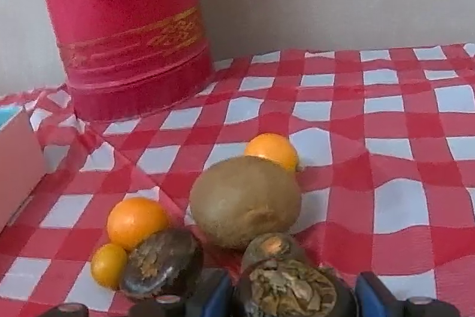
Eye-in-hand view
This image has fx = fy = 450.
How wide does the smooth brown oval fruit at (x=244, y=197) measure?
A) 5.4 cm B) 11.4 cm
A
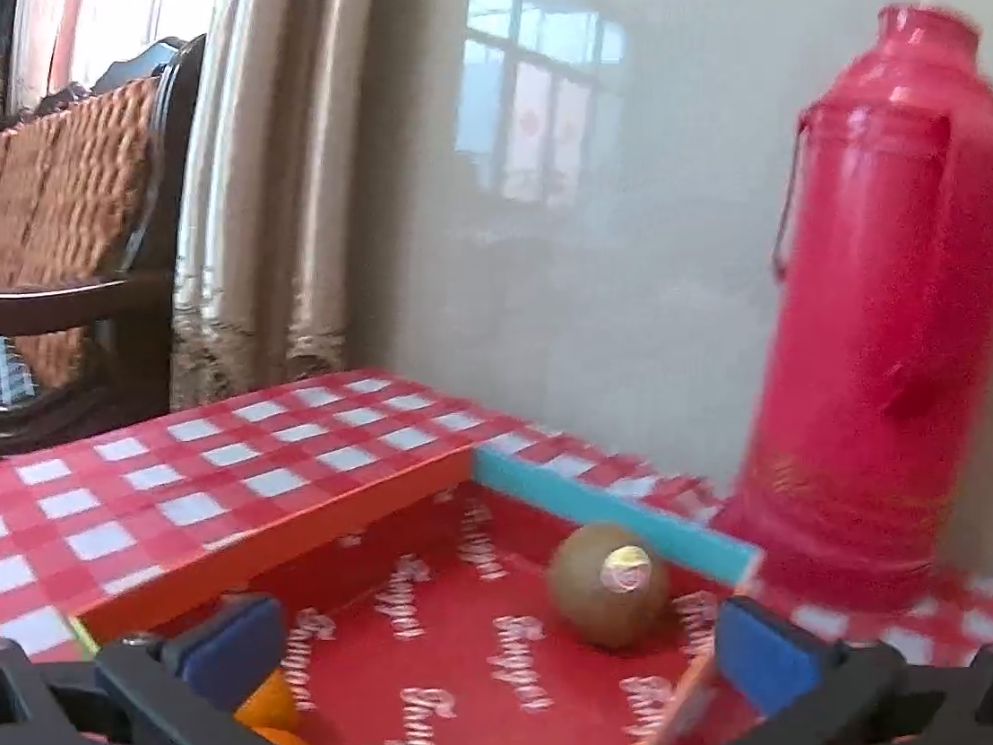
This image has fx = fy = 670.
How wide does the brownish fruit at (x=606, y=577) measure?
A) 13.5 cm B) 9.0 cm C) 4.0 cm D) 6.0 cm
D
